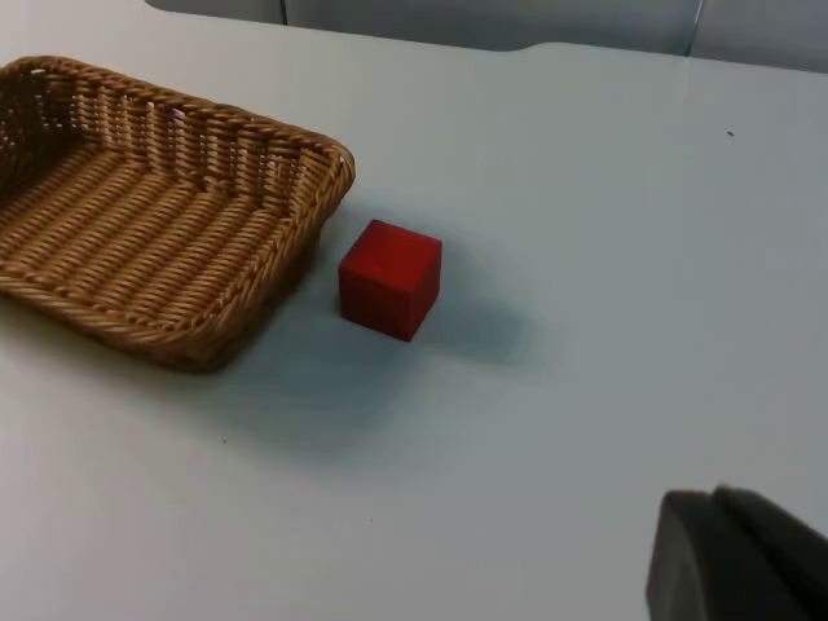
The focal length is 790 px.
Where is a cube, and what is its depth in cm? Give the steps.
Location: (390, 278)
Edge pixels: (370, 329), (408, 230)
Size in pixels = √((408 - 370)² + (329 - 230)²) = 106 px
Physical size ≈ 6.8 cm
Depth = focal length · physical size / size in pixels = 790 · 6.8 / 106 = 50.7 cm
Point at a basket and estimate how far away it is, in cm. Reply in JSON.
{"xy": [130, 233], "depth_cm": 55.9}
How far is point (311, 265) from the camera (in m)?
0.551
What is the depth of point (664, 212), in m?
0.592
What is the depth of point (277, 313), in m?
0.521
